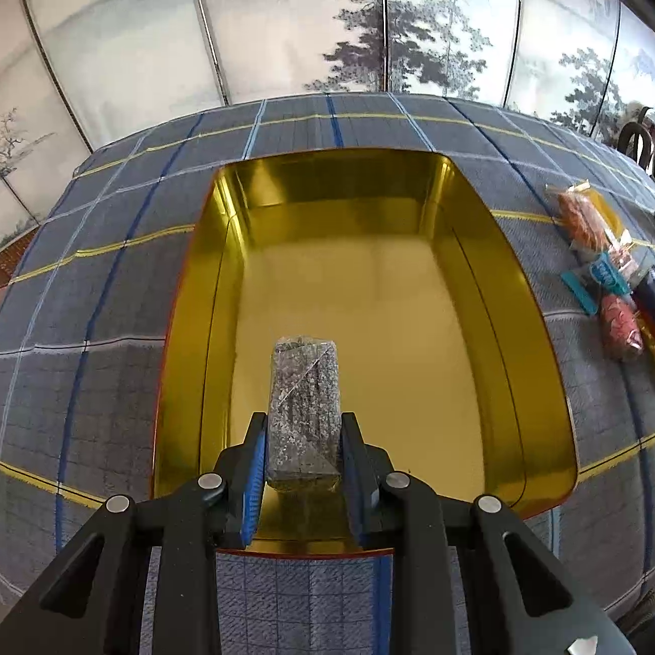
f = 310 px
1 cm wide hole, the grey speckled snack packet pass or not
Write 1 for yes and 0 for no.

0

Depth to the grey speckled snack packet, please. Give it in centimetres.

The camera depth at the grey speckled snack packet is 12.0 cm.

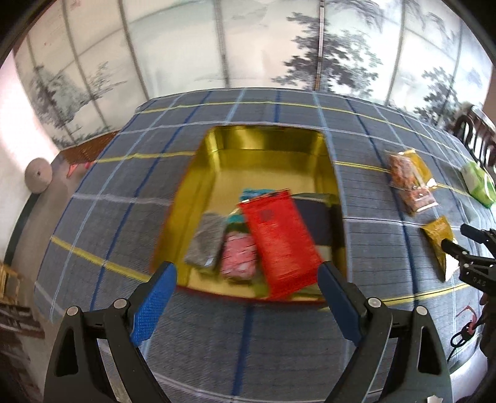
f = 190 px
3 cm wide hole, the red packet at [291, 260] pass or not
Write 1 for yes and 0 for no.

0

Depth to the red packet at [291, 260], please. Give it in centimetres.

The camera depth at the red packet at [291, 260] is 16.2 cm.

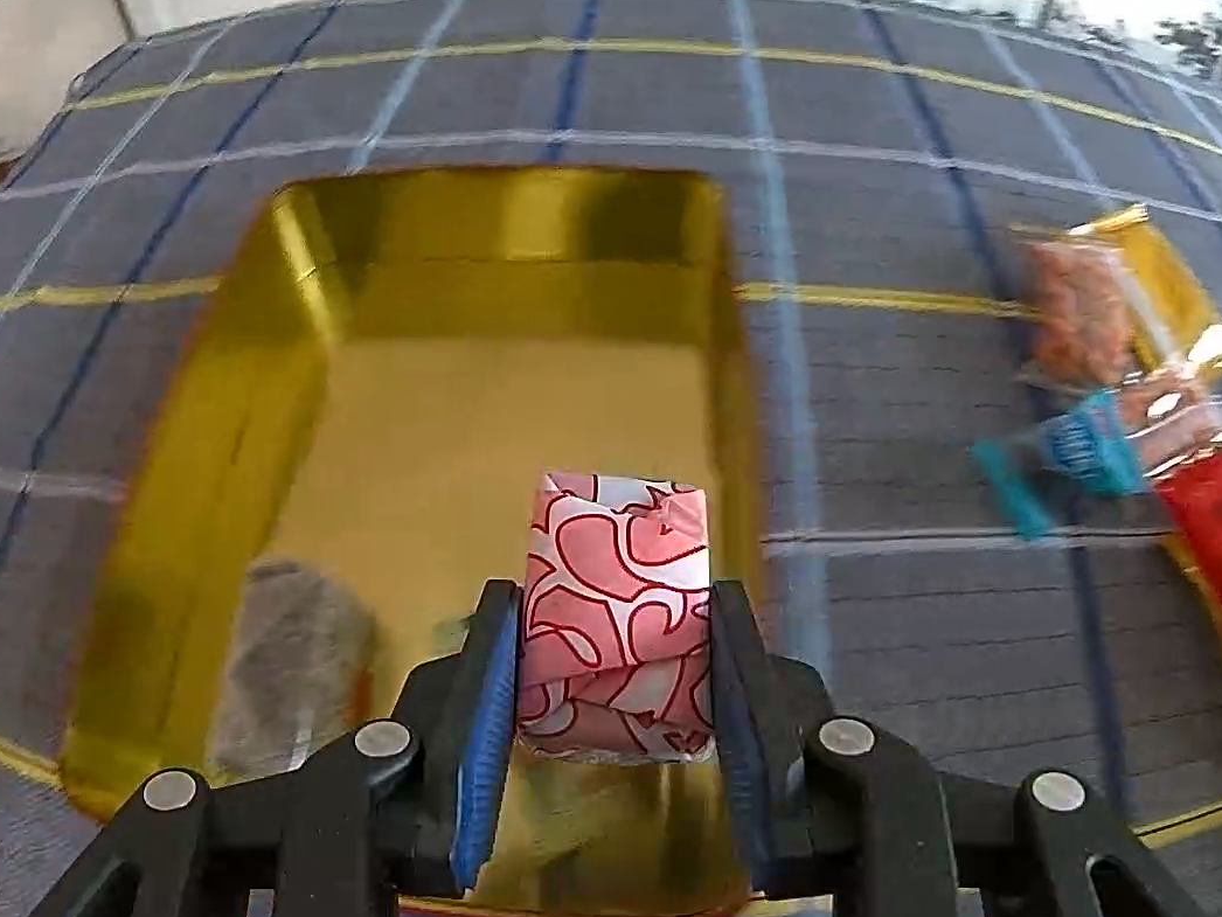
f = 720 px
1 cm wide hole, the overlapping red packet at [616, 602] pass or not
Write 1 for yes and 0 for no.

0

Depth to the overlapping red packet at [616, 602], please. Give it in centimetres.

The camera depth at the overlapping red packet at [616, 602] is 11.0 cm.

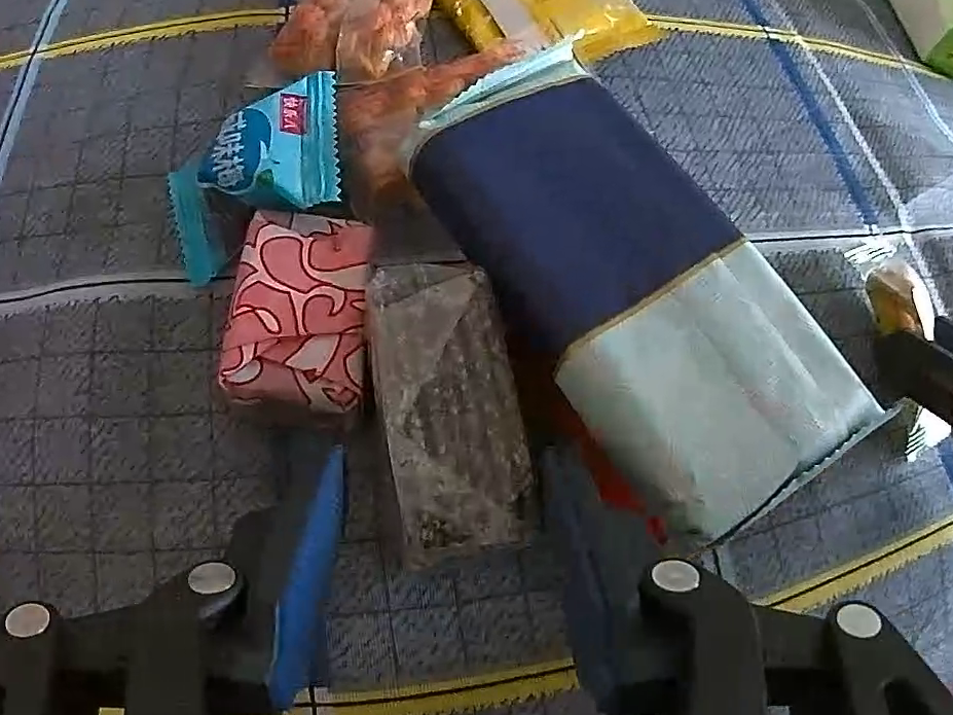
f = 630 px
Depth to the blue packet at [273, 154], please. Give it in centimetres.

The camera depth at the blue packet at [273, 154] is 14.5 cm.

